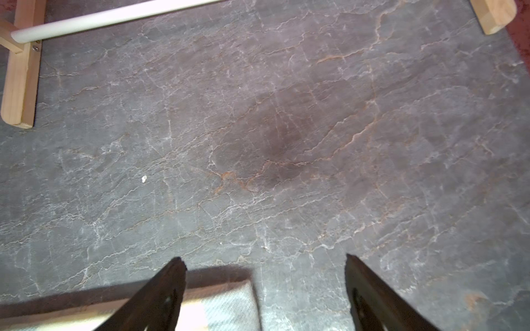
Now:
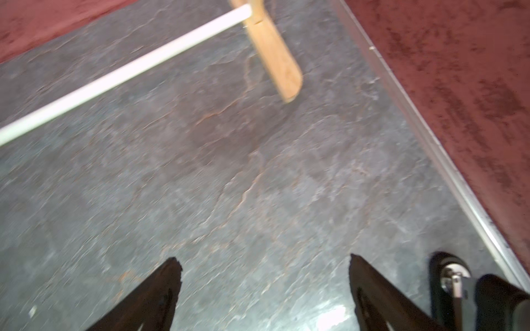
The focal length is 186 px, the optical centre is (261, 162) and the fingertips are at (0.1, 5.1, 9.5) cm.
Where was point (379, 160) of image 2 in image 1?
[508, 143]
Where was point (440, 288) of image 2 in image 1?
out of view
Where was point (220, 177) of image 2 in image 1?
[332, 115]
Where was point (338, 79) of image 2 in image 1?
[475, 54]
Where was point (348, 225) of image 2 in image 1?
[459, 196]
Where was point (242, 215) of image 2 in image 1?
[347, 155]
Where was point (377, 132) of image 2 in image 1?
[511, 115]
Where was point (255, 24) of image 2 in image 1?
out of view
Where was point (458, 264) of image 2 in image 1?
out of view
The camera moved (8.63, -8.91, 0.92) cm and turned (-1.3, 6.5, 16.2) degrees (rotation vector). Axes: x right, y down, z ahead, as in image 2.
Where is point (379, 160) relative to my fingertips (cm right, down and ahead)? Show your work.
Match in image 1: (508, 143)
Lens distortion: small
Corrected for the turn = (508, 143) rotated by (1.3, -6.5, -16.2) degrees = (445, 84)
Disparity in y = 84 − 160 = -76 px
Pixels from centre = 84 − 162 = -78 px
Depth = (focal length × move down − pixels from centre × move ahead) ÷ disparity = (186 × (-8.91) − (-78) × 0.92) ÷ (-76) = (-1657.26 − (-71.76)) ÷ (-76) = -1585.5 ÷ (-76) = 20.9 cm
Right of the camera = (x − centre x) × depth ÷ focal length = (379 − 261) × 20.9 ÷ 186 = 13.3 cm
Down from the camera = (y − centre y) × depth ÷ focal length = (160 − 162) × 20.9 ÷ 186 = -0.2 cm
Offset = (right, down, depth) − fingertips = (13.3, -0.2, 20.9) − (0.1, 5.1, 9.5) = (13.2, -5.3, 11.4) cm
Between the fingers? no
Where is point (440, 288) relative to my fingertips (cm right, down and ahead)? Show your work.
Match in image 1: out of view, so can't triangulate
Estimated depth ≈ 18.4 cm
Right of the camera ≈ 17.7 cm
Down from the camera ≈ 11.7 cm
Offset = (right, down, depth) − fingertips = (17.7, 11.7, 18.4) − (0.1, 5.1, 9.5) = (17.6, 6.6, 8.9) cm
Between the fingers? no
